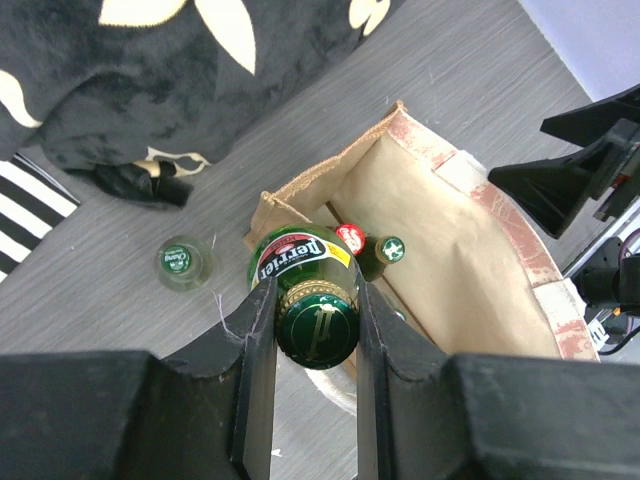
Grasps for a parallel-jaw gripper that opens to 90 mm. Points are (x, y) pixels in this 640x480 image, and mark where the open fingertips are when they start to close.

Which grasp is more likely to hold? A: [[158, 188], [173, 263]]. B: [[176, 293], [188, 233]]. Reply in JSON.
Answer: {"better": "B", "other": "finger_hits_object"}

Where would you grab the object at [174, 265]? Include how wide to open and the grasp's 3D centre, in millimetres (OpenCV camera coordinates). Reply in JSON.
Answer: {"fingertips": [[171, 236], [186, 294]], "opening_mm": 60, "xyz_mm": [-140, 23, 389]}

